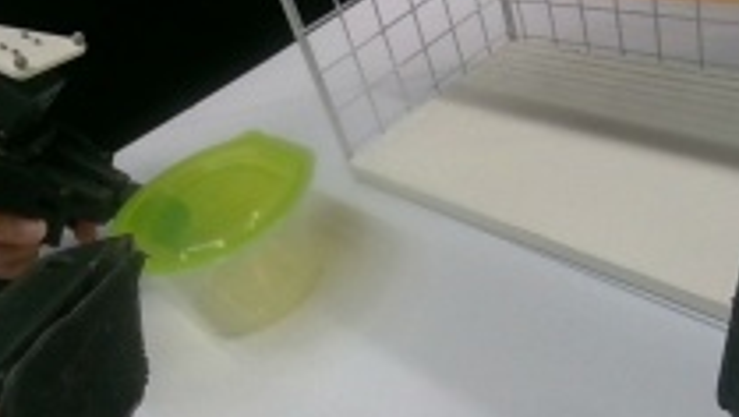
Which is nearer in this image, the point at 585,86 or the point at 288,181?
the point at 288,181

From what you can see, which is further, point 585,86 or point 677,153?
point 585,86

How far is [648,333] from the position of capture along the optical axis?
30.9cm

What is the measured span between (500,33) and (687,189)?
0.257m

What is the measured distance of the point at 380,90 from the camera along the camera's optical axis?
21.91 inches

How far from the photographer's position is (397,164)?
44.3cm

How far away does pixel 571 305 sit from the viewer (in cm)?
33.4

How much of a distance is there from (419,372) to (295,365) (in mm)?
61

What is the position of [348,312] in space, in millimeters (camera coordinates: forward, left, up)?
(374, 10, -51)

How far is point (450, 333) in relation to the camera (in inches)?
13.46

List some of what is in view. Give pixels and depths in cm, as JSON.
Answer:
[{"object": "tub", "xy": [217, 203], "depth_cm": 39.3}]

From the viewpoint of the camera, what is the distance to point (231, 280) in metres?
0.370

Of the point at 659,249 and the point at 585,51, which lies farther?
the point at 585,51

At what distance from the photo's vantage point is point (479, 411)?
303 millimetres

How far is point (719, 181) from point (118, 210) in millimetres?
312

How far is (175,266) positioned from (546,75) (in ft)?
0.823

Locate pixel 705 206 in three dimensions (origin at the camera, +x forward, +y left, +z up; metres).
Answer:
(0.338, -0.146, 0.000)

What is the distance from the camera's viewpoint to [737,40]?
0.459 m
